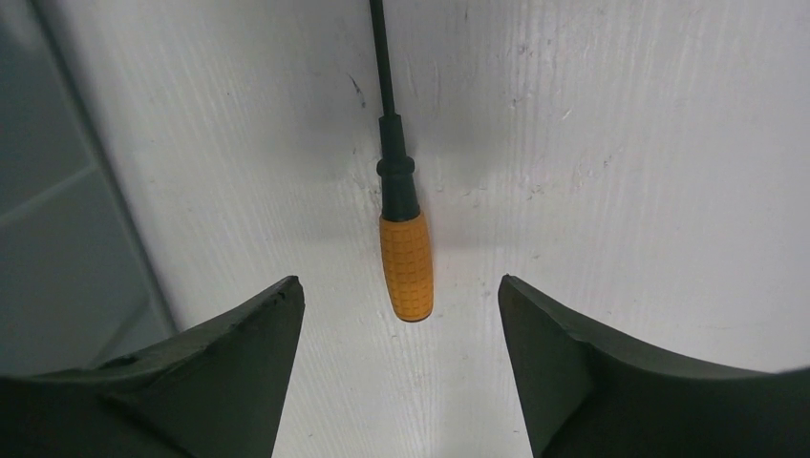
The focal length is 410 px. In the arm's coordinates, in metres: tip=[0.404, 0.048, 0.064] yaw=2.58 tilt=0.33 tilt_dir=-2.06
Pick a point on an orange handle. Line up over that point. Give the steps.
Orange handle: pixel (405, 268)
Where the gripper would land: (404, 239)
Offset right in the picture ≈ 0.000 m
Offset up in the picture ≈ -0.014 m
Picture right, in the arm's axes = (cos(yaw), sin(yaw)) = (cos(2.58), sin(2.58)) = (-0.846, 0.533)
Picture up, in the arm's axes = (-sin(yaw), cos(yaw)) = (-0.533, -0.846)
Move = offset right · picture right + offset up · picture up = 0.000 · (-0.846, 0.533) + (-0.014) · (-0.533, -0.846) = (0.007, 0.012) m
New position = tip + move = (0.404, 0.048) + (0.007, 0.012) = (0.411, 0.060) m
Distance to move = √(0.007² + 0.012²) = 0.014 m
Lined up to begin with (within 0.02 m)? 0.014 < 0.02, so yes
